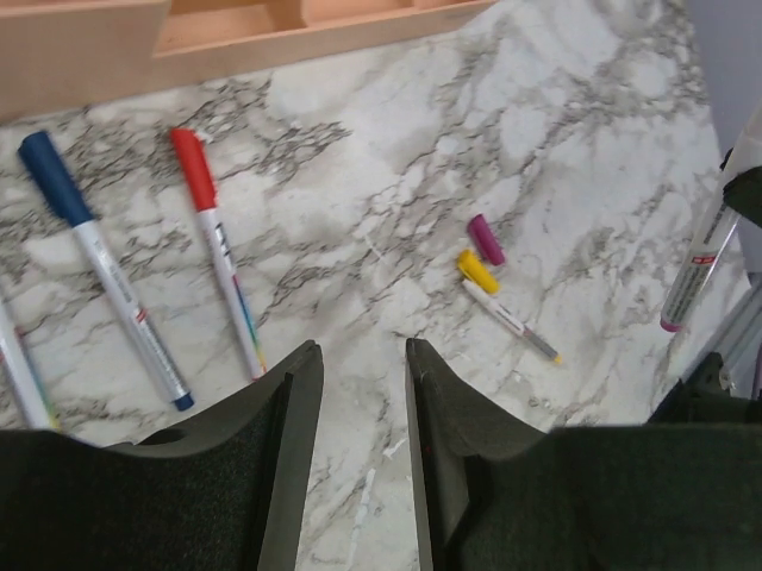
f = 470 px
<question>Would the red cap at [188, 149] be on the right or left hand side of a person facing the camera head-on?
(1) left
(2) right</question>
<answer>(2) right</answer>
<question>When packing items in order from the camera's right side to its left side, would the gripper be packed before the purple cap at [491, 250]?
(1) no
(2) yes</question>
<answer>(1) no</answer>
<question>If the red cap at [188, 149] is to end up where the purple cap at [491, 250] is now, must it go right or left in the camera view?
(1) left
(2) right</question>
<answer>(2) right</answer>
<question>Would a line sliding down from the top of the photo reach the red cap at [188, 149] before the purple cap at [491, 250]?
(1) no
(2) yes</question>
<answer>(2) yes</answer>
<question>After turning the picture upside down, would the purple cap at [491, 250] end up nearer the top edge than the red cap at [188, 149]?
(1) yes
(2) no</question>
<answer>(1) yes</answer>
